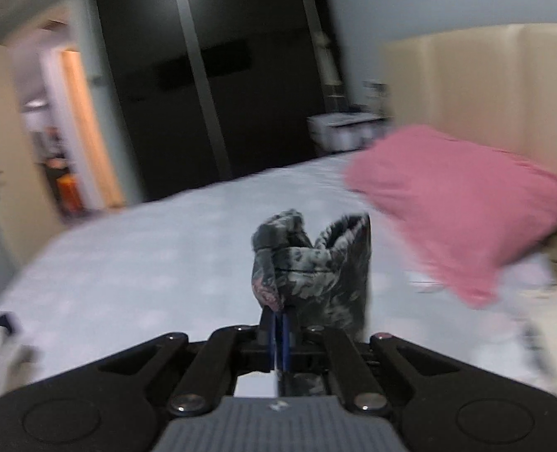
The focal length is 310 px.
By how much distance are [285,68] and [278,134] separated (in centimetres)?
43.2

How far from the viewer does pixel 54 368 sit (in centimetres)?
50.0

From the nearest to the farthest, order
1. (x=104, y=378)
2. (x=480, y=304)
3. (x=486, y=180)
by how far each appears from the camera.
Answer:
(x=104, y=378), (x=480, y=304), (x=486, y=180)

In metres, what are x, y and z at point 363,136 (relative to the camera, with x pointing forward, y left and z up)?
(1.450, -0.421, 0.453)

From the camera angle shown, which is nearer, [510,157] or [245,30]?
[510,157]

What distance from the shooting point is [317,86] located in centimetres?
181.0

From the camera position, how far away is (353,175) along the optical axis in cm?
93.1

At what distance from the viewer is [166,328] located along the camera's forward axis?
580 mm

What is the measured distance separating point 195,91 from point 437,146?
4.871 feet

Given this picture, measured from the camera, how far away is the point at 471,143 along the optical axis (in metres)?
0.689

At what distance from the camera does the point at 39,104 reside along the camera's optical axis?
2554 mm

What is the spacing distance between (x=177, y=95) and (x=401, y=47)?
1309 millimetres

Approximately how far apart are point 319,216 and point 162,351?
81.9 centimetres

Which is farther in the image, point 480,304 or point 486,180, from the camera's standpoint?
point 486,180

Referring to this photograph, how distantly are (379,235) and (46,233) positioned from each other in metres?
2.309

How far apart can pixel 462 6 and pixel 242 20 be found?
1306 mm

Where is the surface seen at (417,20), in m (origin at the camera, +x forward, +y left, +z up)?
(0.974, -0.567, 0.868)

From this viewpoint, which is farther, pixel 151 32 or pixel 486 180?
pixel 151 32

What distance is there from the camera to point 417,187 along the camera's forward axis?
2.148 ft

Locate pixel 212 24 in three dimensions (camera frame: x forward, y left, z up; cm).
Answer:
(155.3, 41.1, 123.5)

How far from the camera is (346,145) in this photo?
147.2cm

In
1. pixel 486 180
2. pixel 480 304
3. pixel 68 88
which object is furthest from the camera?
pixel 68 88

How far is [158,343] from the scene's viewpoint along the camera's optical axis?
0.078 meters
